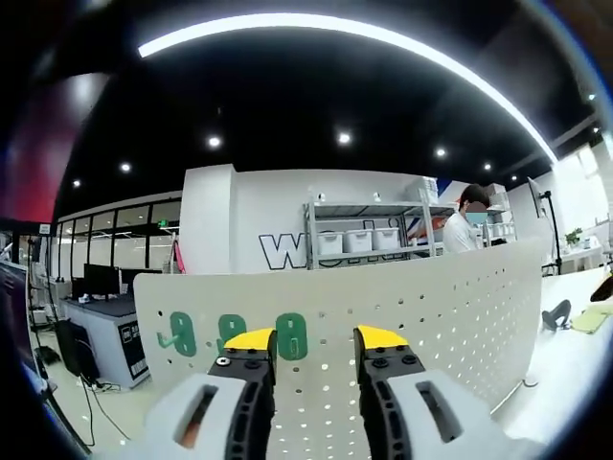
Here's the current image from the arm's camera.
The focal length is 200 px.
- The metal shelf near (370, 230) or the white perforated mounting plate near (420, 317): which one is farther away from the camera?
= metal shelf
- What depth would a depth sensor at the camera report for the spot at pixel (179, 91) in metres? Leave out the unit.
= 1.49
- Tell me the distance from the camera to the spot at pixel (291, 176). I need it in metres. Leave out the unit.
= 2.83
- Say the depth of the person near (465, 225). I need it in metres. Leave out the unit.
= 1.10
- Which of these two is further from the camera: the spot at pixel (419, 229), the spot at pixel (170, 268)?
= spot at pixel (419, 229)
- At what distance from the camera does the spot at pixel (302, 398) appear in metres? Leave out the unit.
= 0.14
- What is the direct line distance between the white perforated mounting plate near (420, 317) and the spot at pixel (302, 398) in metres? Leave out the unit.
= 0.14
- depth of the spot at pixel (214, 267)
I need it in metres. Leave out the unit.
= 2.19
